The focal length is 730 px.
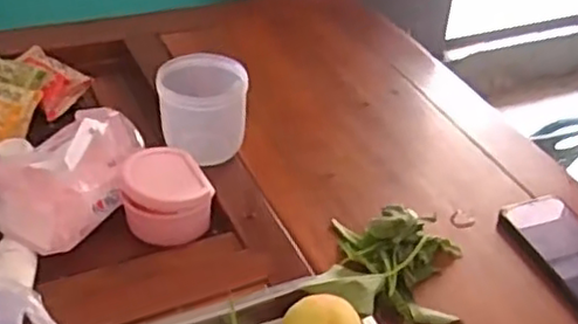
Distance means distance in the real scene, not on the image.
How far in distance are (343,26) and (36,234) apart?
528 millimetres

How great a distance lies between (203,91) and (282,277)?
216mm

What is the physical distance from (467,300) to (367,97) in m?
0.33

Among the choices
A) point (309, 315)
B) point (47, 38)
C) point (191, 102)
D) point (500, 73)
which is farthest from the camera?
point (500, 73)

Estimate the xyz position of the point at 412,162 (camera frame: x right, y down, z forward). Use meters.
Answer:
(0.138, 0.000, 0.809)

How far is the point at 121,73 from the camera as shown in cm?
95.8

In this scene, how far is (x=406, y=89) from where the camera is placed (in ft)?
3.01

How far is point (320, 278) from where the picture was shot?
61.3cm

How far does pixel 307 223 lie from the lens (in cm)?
71.6

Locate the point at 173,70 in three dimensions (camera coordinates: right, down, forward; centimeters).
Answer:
(-11.4, -9.1, 74.2)

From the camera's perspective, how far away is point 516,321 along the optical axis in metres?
0.62

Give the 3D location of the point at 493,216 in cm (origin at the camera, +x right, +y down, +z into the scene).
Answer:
(20.8, 5.6, 73.2)

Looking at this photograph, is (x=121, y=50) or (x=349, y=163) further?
(x=121, y=50)

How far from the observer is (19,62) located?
0.88m

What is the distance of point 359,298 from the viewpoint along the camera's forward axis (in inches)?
23.76

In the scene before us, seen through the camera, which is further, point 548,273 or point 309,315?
point 548,273

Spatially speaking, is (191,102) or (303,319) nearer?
(303,319)

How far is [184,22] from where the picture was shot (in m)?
1.04

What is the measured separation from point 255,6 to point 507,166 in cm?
44.2

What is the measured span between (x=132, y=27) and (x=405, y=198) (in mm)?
485

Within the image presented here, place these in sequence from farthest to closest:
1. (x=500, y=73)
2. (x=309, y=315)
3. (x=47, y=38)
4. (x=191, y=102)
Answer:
(x=500, y=73), (x=47, y=38), (x=191, y=102), (x=309, y=315)

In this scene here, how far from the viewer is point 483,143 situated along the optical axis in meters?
0.85
